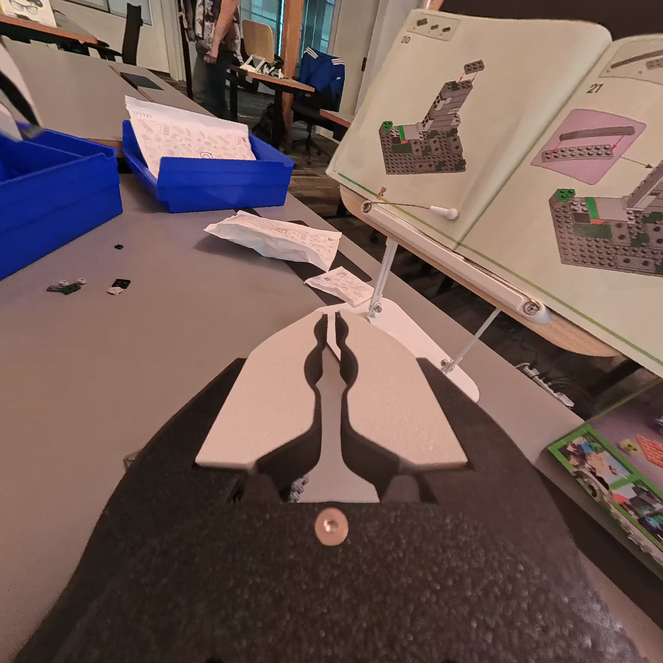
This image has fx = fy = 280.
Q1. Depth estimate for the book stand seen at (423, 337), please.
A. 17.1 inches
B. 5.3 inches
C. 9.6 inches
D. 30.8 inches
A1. A. 17.1 inches

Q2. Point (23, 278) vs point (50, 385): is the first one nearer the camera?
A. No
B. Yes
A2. A. No

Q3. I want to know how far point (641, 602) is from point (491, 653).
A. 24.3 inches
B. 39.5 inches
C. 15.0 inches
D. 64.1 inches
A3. C. 15.0 inches

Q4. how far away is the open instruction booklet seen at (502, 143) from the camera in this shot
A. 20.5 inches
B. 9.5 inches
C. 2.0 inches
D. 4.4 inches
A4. B. 9.5 inches

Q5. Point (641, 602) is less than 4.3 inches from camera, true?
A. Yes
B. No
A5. B. No

